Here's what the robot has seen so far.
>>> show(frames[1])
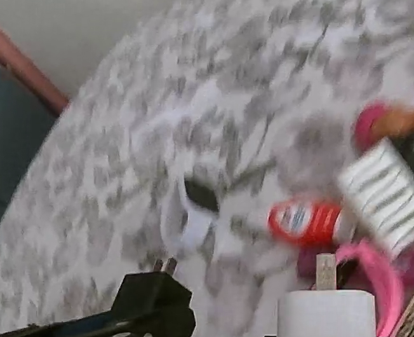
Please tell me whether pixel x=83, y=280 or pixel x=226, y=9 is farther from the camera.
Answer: pixel x=226, y=9
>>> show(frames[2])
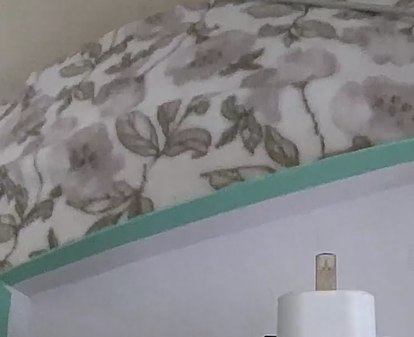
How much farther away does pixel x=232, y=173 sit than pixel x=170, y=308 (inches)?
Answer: 1.6
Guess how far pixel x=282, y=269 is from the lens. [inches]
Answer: 6.7
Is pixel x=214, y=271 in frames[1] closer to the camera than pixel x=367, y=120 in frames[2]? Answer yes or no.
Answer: No.
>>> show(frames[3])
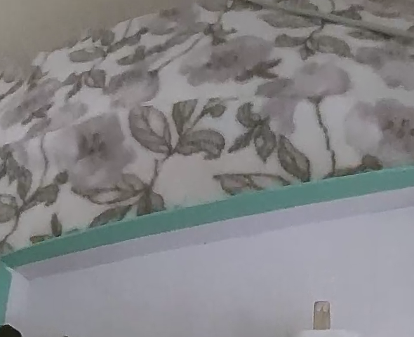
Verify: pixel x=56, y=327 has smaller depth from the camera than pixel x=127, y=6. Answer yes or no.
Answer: Yes.
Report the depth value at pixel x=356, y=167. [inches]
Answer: 8.4
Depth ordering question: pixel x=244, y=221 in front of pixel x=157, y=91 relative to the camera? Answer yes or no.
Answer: Yes.
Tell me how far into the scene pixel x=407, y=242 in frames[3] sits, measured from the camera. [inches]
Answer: 6.8
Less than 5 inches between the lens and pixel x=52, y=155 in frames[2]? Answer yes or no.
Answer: No.
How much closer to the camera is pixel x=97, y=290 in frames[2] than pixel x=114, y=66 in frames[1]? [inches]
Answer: 22.4
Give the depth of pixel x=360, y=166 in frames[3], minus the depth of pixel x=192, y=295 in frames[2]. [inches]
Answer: 1.2
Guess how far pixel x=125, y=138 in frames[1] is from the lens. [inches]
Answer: 19.8
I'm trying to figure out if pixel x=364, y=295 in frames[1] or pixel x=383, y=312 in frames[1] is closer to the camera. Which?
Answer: pixel x=364, y=295 in frames[1]
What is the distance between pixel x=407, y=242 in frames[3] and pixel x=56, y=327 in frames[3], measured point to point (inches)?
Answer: 7.8
